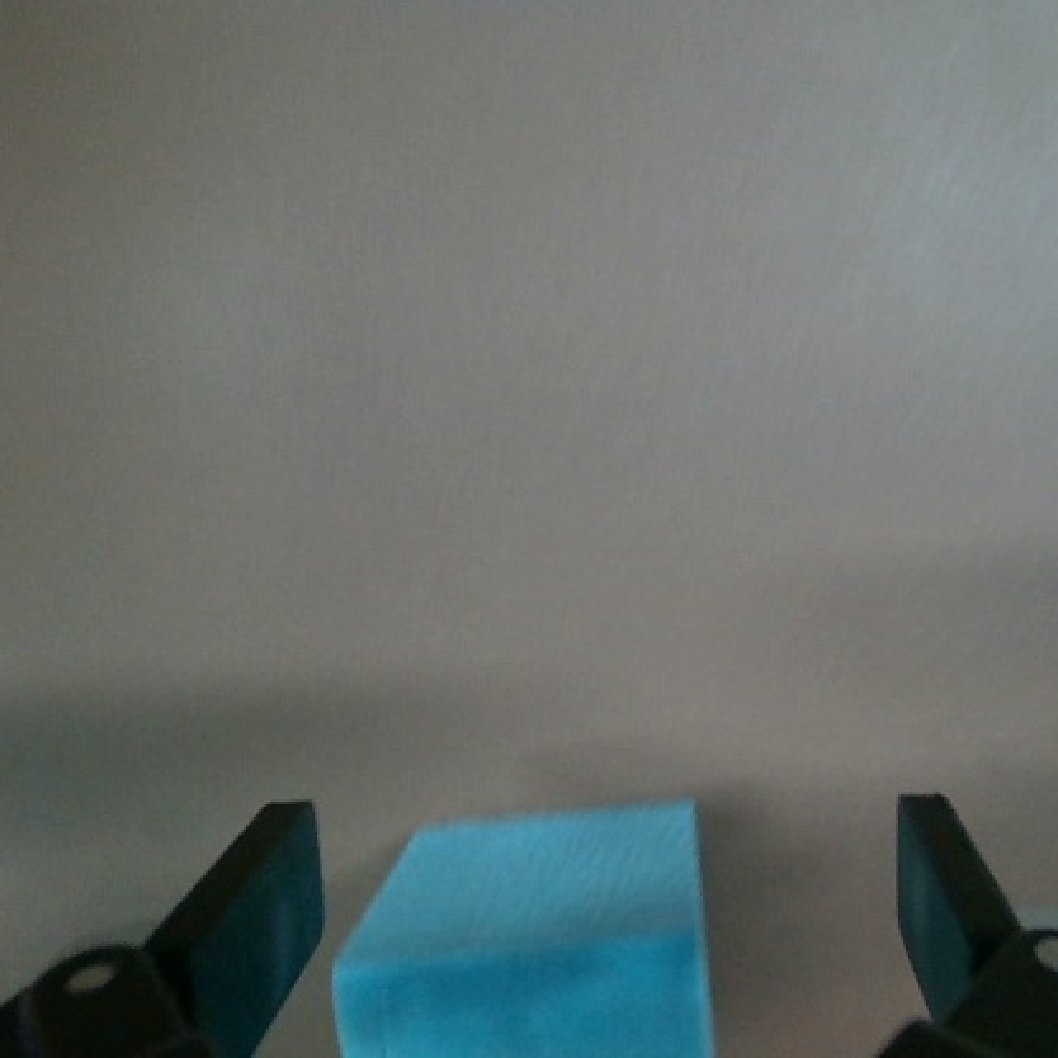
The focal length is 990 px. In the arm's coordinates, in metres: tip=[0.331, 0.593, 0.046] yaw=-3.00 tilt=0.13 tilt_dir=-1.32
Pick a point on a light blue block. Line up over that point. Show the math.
Light blue block: at (526, 940)
Where the gripper would land: (630, 729)
Error right in the picture ≈ -0.014 m
Error up in the picture ≈ -0.018 m
Picture right, in the arm's axes = (cos(yaw), sin(yaw)) = (cos(-3.00), sin(-3.00)) = (-0.990, -0.141)
Picture up, in the arm's axes = (-sin(yaw), cos(yaw)) = (0.141, -0.990)
Move = error right * picture right + error up * picture up = -0.014 * (-0.990, -0.141) + (-0.018) * (0.141, -0.990) = (0.011, 0.020) m
New position = tip + move = (0.331, 0.593) + (0.011, 0.020) = (0.342, 0.613) m
Length of the move = sqrt(0.011^2 + 0.020^2) = 0.023 m
Lined up to begin with (within 0.02 m)? 0.023 >= 0.02, so no
